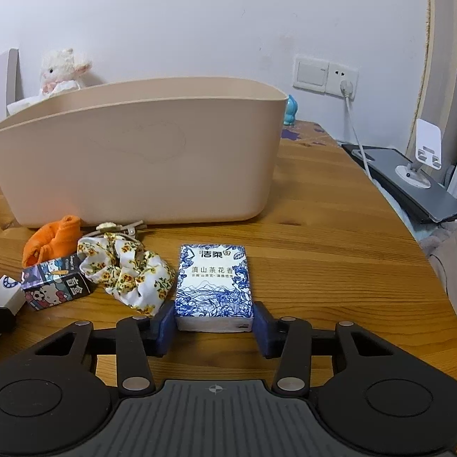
Operator: How wide should I open the fingers to get around the blue-and-white box?
A: 4.1 cm B: 2.3 cm
Robot: A: 4.1 cm
Operator: What's the distance to the blue-and-white box from the camera position?
A: 13.9 cm B: 8.3 cm
Robot: A: 13.9 cm
